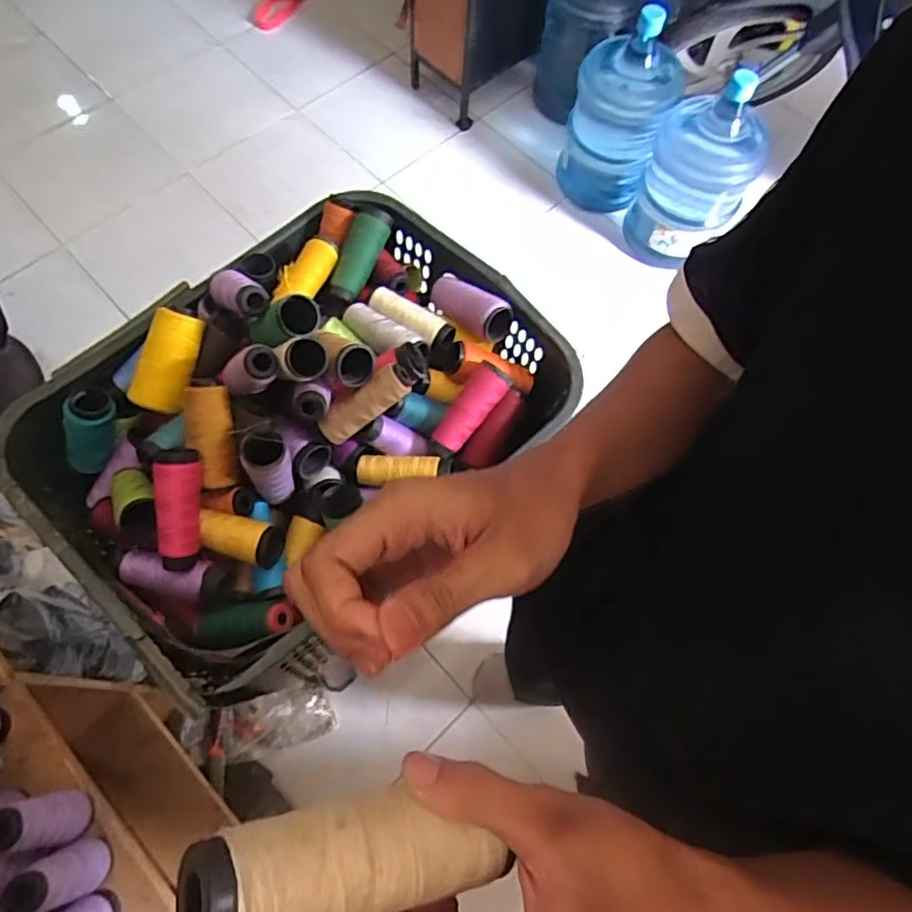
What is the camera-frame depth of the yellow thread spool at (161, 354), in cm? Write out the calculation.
Edges: (182, 311), (150, 411)
Physical size across the line of sight ~ 11.0 cm
Apparent size = sqrt((182 - 150)**2 + (411 - 311)**2) = 105 px
Focal length ~ 620 px
Distance from the camera = focal length * physical size / apparent size = 620 * 11.0 / 105 = 65.0 cm
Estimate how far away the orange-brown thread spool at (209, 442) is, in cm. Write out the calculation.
Edges: (202, 384), (216, 491)
Physical size across the line of sight ~ 11.0 cm
Apparent size = sqrt((216 - 202)**2 + (491 - 384)**2) = 108 px
Distance from the camera = focal length * physical size / apparent size = 620 * 11.0 / 108 = 63.1 cm
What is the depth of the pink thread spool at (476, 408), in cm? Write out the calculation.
Edges: (499, 369), (436, 448)
Physical size across the line of sight ~ 11.6 cm
Apparent size = sqrt((499 - 436)**2 + (448 - 369)**2) = 101 px
Distance from the camera = focal length * physical size / apparent size = 620 * 11.6 / 101 = 71.2 cm
